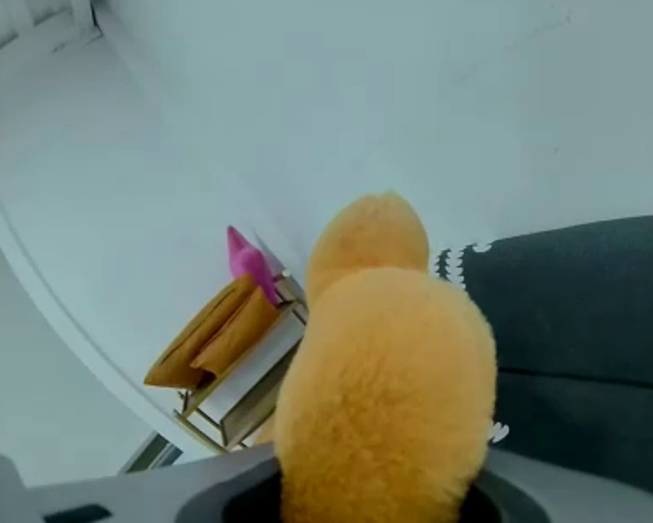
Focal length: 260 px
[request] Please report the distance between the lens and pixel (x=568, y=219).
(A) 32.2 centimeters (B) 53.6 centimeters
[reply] (A) 32.2 centimeters
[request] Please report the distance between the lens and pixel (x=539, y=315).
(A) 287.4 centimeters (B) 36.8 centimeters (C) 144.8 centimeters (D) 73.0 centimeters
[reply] (B) 36.8 centimeters
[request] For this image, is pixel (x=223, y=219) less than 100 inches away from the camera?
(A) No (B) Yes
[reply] (B) Yes
